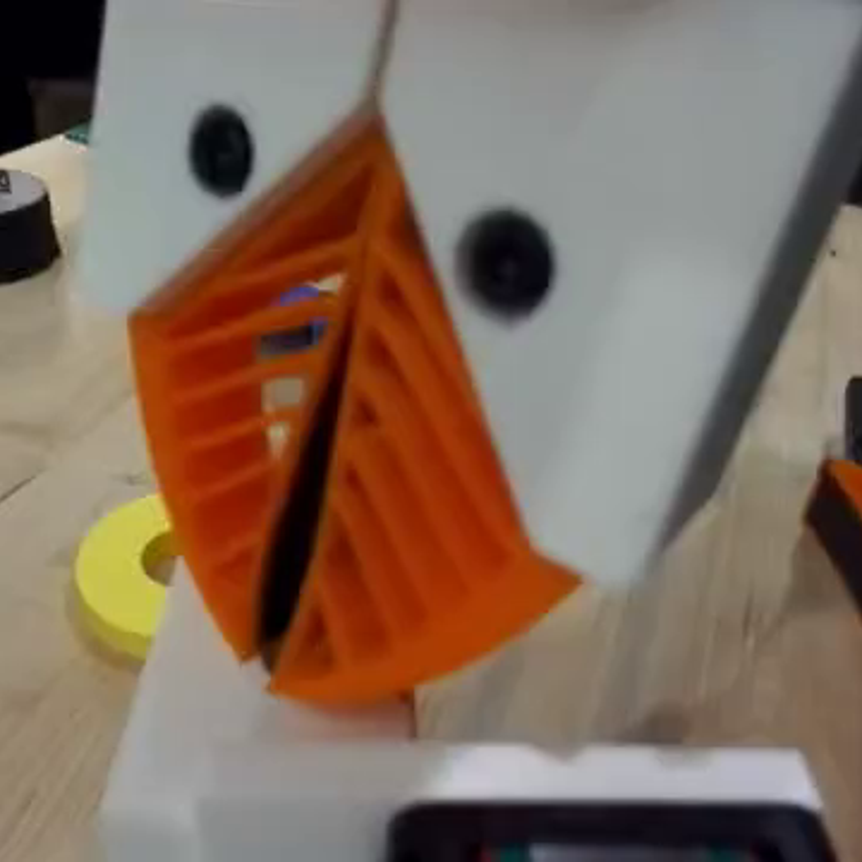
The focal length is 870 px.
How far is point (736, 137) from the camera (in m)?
0.082
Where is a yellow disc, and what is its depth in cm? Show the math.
Location: (118, 590)
Edges: (74, 568), (152, 578)
Apparent size = sqrt((152 - 74)^2 + (578 - 568)^2) = 79 px
Real size ≈ 3.2 cm
Distance = focal length * real size / apparent size = 870 * 3.2 / 79 = 35.2 cm
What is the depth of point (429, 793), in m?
0.085
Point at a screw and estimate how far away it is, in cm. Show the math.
Location: (219, 132)
Edges: (221, 106), (221, 197)
Apparent size = 197 - 106 = 91 px
Real size ≈ 1.2 cm
Distance = focal length * real size / apparent size = 870 * 1.2 / 91 = 11.5 cm
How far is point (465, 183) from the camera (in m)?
0.099
